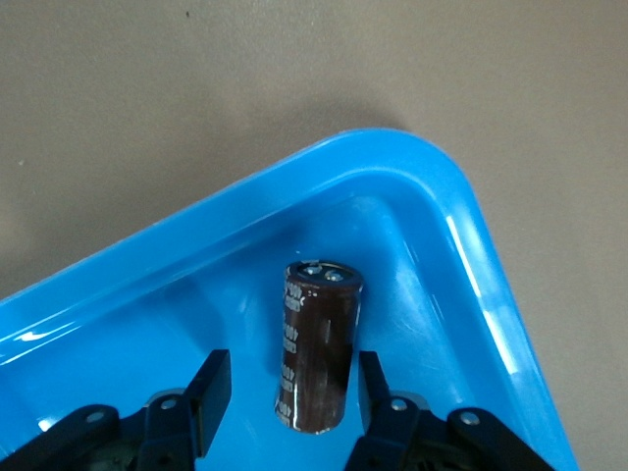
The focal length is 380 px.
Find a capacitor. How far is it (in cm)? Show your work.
Position in the image: (318, 357)
Endpoints: (312, 434), (325, 261)
Apparent size = √((325 - 312)² + (434 - 261)²) = 173 px
Physical size ≈ 6.6 cm
Distance = focal length × physical size / apparent size = 380 × 6.6 / 173 = 14.5 cm
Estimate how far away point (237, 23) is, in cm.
13.8
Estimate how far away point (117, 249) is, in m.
0.13
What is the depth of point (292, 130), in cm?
14.7
